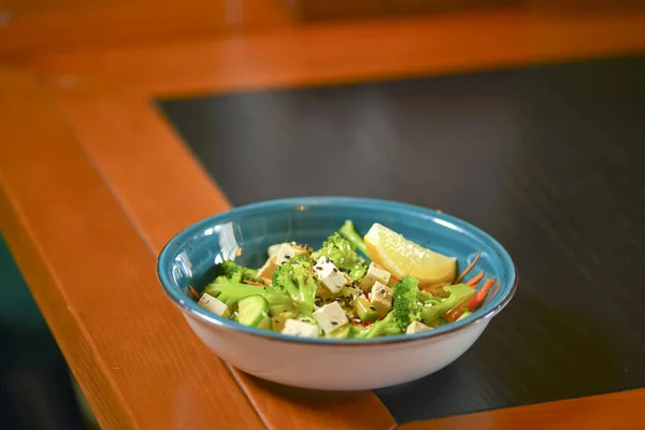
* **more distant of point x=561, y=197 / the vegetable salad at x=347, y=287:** point x=561, y=197
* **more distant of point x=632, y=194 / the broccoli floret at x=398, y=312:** point x=632, y=194
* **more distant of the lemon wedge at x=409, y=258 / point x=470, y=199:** point x=470, y=199
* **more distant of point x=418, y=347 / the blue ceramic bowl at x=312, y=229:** the blue ceramic bowl at x=312, y=229
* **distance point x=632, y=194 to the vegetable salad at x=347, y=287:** 34 centimetres
